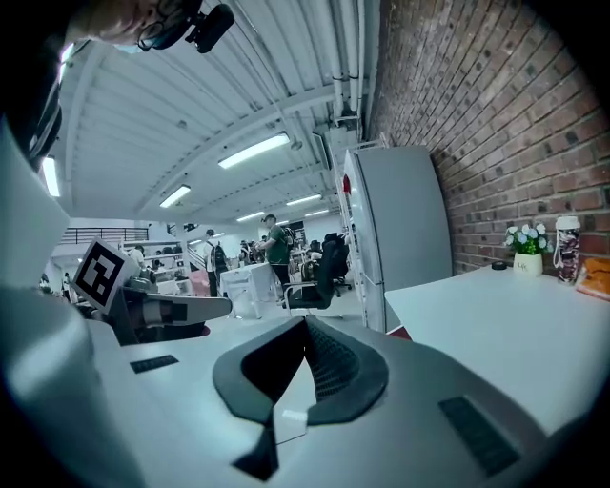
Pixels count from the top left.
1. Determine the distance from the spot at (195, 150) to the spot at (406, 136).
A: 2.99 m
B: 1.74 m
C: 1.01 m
A: 2.99 m
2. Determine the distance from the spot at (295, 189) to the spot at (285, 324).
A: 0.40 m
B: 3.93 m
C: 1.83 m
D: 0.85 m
B: 3.93 m
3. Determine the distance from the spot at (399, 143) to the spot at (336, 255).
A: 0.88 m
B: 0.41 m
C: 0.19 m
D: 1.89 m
D: 1.89 m
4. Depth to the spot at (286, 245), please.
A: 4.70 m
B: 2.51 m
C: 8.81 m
B: 2.51 m
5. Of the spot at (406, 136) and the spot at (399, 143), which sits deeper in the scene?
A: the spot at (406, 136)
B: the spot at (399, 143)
B: the spot at (399, 143)
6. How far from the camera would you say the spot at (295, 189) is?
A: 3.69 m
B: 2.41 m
A: 3.69 m
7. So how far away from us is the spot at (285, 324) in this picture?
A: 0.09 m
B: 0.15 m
A: 0.09 m
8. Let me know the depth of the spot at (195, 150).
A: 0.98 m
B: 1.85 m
B: 1.85 m
